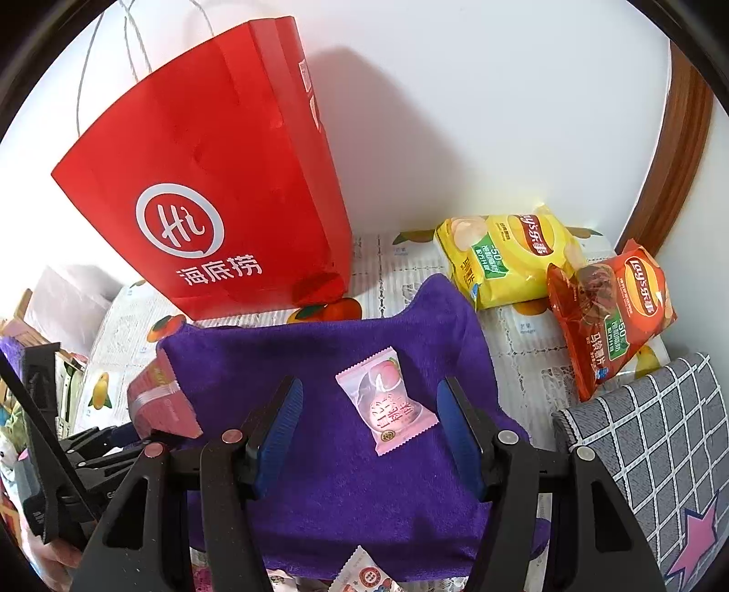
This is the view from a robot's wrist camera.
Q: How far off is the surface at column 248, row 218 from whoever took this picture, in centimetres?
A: ~18.5 centimetres
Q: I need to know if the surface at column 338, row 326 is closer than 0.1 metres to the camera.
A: no
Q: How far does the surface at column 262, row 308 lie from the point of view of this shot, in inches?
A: ~11.7 inches
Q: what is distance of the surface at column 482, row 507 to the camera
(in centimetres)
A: ~15.5 centimetres
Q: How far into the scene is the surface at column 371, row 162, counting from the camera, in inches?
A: ~10.8 inches
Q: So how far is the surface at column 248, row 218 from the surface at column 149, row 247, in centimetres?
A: ~11.5 centimetres
